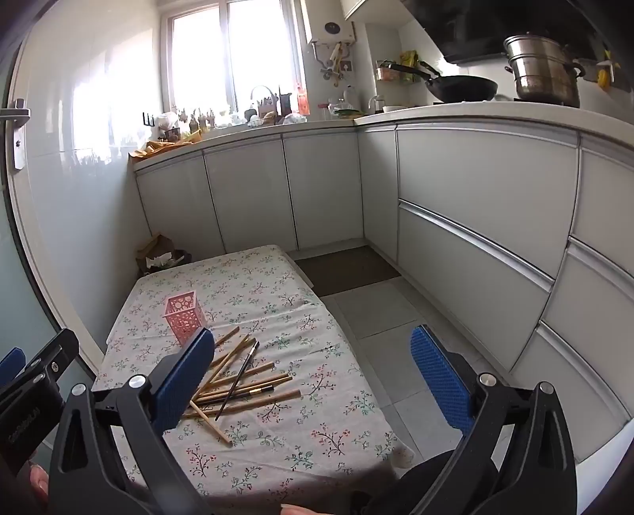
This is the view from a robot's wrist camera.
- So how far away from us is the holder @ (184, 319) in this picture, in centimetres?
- 43.8cm
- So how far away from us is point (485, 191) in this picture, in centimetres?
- 50.3cm
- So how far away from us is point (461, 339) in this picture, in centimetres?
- 74.2cm
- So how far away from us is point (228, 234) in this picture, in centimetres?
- 122.2cm
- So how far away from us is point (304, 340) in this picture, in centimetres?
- 46.5cm
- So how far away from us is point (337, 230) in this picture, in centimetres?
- 137.0cm
